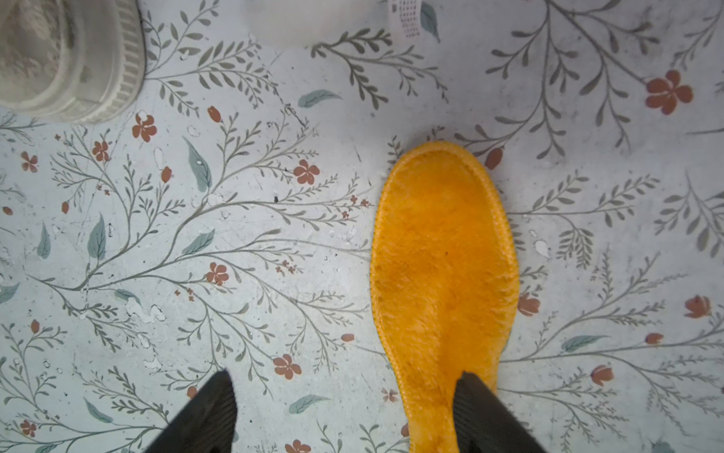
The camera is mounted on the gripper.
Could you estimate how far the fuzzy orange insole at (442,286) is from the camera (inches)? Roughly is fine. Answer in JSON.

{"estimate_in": 7}

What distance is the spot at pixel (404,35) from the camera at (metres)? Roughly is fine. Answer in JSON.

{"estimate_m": 0.14}

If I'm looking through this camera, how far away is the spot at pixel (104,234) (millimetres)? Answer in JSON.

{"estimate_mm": 214}

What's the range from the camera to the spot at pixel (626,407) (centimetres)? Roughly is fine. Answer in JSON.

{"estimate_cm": 20}

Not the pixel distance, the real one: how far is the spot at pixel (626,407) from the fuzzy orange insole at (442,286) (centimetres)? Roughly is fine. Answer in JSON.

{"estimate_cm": 13}

